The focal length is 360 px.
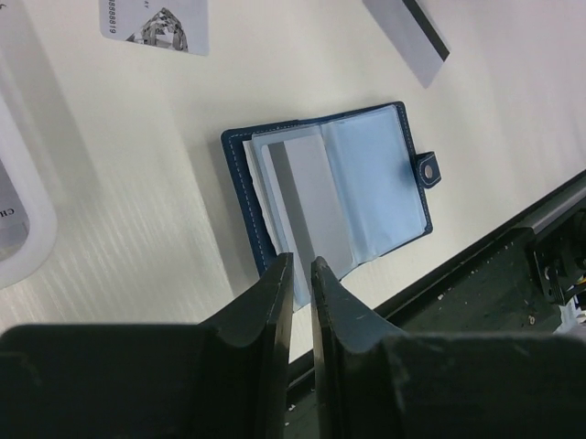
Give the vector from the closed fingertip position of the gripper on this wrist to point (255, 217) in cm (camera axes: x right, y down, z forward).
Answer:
(-2.4, -2.1, 5.0)

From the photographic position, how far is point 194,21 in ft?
0.646

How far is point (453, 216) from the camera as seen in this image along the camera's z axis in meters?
0.303

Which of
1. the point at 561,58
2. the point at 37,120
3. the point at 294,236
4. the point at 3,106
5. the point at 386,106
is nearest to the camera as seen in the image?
the point at 3,106

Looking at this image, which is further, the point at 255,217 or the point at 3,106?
the point at 255,217

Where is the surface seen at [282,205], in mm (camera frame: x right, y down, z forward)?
(-9, -8, 202)

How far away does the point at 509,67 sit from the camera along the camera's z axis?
1.141ft

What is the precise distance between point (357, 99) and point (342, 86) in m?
0.014

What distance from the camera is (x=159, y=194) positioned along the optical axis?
0.187 metres

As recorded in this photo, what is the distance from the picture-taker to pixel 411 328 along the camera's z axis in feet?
0.898

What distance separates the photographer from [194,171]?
0.642ft

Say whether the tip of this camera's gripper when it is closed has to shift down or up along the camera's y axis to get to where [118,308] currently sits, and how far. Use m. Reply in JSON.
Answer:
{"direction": "down", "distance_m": 0.025}

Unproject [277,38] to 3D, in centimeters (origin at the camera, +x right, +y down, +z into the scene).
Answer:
(-1.2, -11.3, 22.2)

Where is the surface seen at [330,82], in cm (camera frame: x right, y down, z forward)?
(2.3, -9.3, 24.2)

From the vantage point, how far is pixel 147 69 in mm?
184

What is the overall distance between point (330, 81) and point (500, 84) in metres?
0.202

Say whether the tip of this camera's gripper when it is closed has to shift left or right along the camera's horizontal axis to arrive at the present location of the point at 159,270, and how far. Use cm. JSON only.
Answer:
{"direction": "left", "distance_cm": 7.3}

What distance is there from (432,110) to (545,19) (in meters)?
0.221

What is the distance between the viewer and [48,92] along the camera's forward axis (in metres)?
0.163

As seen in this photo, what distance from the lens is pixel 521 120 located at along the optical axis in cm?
35.7

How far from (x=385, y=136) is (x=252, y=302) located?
0.629ft

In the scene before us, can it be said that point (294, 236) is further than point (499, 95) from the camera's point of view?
No

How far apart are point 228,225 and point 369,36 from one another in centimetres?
17.4

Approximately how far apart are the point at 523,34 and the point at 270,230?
1.158ft

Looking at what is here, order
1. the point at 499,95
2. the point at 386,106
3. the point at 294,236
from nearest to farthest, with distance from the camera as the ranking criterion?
1. the point at 294,236
2. the point at 386,106
3. the point at 499,95

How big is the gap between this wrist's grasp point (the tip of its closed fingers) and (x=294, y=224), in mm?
59

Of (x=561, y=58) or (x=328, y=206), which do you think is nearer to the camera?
(x=328, y=206)
